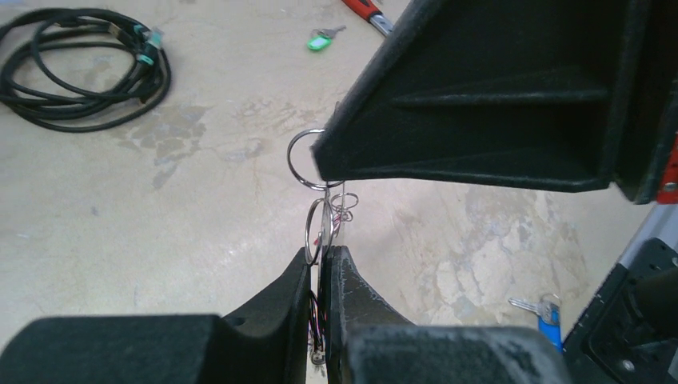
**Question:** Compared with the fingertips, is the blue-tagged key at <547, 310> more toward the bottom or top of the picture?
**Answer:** Bottom

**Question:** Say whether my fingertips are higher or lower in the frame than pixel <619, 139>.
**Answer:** Lower

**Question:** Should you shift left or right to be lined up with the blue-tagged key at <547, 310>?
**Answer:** Right

